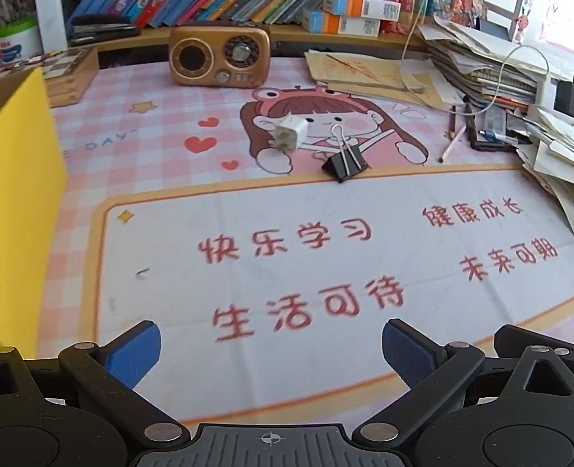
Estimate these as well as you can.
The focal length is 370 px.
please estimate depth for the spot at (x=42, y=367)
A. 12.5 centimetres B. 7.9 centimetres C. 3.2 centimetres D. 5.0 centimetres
B
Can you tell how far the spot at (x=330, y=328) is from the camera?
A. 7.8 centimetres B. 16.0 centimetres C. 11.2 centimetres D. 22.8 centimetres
D
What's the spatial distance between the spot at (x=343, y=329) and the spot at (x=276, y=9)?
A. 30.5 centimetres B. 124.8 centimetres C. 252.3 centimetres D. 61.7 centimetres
D
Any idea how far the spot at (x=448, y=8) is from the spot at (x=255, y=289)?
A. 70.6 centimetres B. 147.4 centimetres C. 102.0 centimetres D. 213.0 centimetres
A
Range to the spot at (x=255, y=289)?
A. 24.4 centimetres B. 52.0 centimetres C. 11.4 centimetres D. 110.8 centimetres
A
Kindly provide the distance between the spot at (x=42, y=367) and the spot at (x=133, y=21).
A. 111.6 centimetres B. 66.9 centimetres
B
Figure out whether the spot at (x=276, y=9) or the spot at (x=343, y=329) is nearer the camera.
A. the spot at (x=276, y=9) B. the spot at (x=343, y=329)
B
